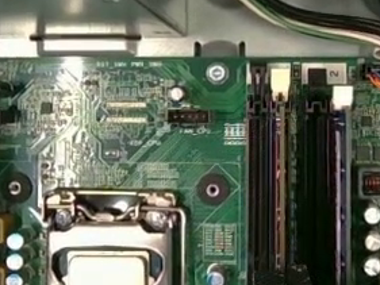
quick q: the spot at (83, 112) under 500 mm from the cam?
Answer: yes
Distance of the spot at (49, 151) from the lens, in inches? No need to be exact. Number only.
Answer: 8
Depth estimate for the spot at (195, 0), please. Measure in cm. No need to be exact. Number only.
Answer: 21
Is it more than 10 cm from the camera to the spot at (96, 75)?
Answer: yes
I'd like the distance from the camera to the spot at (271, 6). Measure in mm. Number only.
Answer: 188
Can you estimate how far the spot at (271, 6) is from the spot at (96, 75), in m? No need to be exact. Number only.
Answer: 0.07
